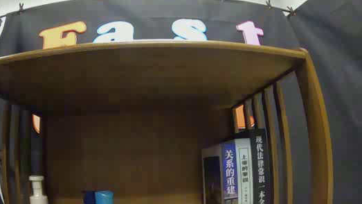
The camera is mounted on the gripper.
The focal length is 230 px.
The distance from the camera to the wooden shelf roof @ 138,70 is 38.0 cm.
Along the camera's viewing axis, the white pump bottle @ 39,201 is 39.8 cm out.
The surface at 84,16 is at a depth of 127.1 cm.
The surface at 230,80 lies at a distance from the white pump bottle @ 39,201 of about 52.2 cm.
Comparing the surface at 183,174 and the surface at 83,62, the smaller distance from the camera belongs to the surface at 83,62.
